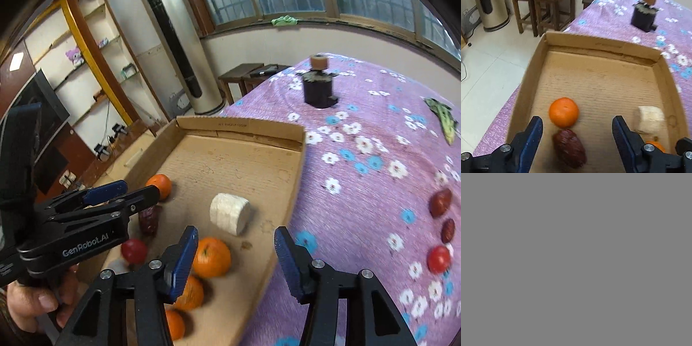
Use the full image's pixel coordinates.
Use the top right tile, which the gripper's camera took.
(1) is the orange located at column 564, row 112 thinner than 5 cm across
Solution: yes
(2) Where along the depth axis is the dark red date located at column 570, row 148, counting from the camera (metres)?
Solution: 0.133 m
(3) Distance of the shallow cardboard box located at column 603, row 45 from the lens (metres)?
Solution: 0.228 m
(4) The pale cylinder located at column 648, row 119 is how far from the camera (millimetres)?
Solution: 152 mm
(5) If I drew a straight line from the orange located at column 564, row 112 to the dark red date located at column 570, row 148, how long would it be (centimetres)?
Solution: 3.8 cm
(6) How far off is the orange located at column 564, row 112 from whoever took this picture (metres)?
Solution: 0.152 m
